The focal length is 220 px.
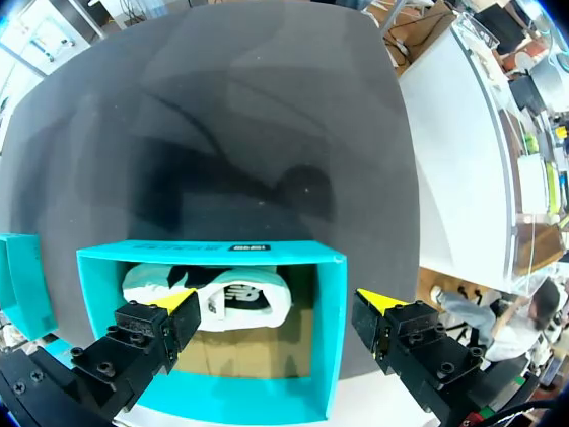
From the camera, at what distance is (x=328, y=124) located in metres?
0.375

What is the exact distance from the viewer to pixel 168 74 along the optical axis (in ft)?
1.141

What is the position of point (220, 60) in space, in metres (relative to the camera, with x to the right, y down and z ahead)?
(-0.134, -0.327, 0.358)

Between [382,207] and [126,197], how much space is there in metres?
0.502

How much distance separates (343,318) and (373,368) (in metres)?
0.317

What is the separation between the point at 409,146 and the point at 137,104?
23.52 inches

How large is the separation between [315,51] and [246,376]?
71.6 centimetres

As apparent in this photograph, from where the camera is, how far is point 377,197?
1.250 feet

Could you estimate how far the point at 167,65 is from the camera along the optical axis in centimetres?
34.7

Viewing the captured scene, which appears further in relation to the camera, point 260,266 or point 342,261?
point 260,266

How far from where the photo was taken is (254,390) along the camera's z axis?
310 millimetres

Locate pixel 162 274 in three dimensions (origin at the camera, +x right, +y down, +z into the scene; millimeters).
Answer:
(-181, 91, 274)

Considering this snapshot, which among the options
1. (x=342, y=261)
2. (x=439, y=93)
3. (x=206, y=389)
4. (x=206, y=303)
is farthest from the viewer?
(x=439, y=93)

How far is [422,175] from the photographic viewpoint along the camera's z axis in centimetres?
94.5

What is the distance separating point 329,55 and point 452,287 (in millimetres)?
1827

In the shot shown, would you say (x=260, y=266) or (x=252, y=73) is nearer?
(x=260, y=266)

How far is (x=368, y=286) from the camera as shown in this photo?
0.377 metres

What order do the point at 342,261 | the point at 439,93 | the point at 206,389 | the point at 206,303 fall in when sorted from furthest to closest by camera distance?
the point at 439,93 → the point at 206,389 → the point at 206,303 → the point at 342,261

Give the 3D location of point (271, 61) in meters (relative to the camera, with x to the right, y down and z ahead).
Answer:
(-0.025, -0.319, 0.367)

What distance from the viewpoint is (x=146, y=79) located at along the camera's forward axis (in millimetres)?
343

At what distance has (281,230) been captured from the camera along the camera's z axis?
364 mm

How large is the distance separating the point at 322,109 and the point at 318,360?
1.507 ft

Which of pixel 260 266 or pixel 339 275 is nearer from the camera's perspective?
pixel 339 275
